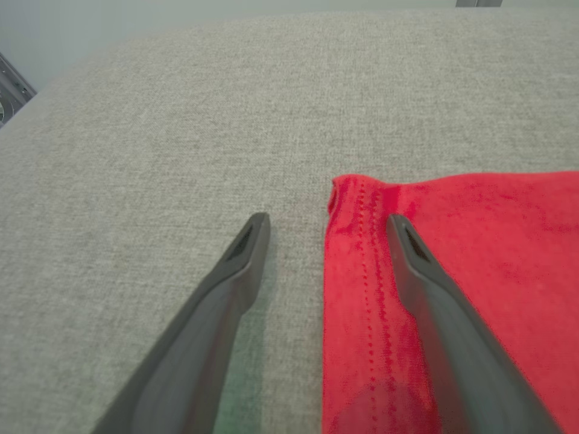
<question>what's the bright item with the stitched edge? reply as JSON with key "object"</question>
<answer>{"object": "red fabric"}</answer>
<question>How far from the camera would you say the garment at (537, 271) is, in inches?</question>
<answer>3.2 in</answer>
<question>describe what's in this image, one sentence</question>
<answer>Two dark gripper fingers are positioned around the stitched edge of a red piece of cloth lying on a grey, fabric-like surface.</answer>
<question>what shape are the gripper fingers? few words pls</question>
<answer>long, narrow, with blunt tips</answer>
